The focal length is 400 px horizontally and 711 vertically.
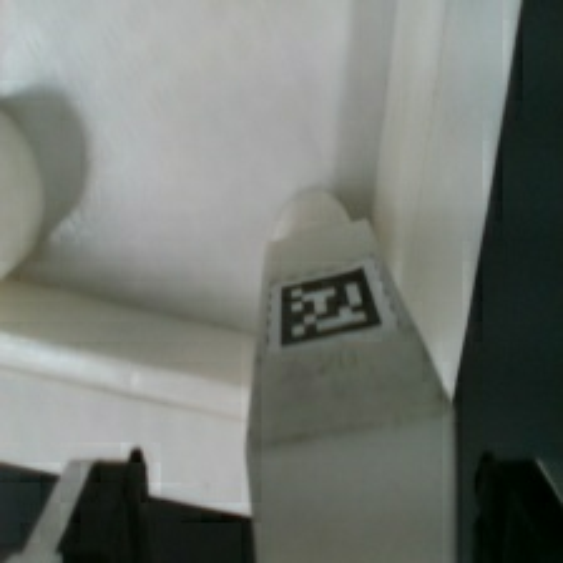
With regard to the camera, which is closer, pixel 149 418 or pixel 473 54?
pixel 473 54

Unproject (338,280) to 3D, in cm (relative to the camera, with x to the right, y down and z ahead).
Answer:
(1.2, 0.0, 9.2)

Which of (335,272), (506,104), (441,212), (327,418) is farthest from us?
(506,104)

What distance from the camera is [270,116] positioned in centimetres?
14.1

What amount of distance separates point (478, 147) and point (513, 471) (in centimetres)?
5.8

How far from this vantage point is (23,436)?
0.436 feet

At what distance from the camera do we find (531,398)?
0.163 metres

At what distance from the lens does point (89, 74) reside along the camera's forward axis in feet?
0.454

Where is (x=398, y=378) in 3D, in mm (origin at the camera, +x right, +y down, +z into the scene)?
(18, 9, 64)

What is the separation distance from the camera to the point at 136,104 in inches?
5.52

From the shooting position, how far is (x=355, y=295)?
0.086 meters

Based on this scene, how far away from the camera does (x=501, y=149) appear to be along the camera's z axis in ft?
0.476

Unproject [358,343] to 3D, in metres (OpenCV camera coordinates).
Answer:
(0.013, 0.007, 0.073)

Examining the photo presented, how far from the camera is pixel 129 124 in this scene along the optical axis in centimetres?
14.2

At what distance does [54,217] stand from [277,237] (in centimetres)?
8.3

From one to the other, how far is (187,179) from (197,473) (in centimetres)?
5.9

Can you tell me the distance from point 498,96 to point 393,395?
0.259 ft

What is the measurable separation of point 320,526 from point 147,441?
9.2 cm

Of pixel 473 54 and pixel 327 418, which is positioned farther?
pixel 473 54

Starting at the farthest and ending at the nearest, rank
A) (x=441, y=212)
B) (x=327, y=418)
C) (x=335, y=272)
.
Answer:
(x=441, y=212), (x=335, y=272), (x=327, y=418)

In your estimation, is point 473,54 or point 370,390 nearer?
point 370,390

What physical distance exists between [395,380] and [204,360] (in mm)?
88

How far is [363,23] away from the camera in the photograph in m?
0.136
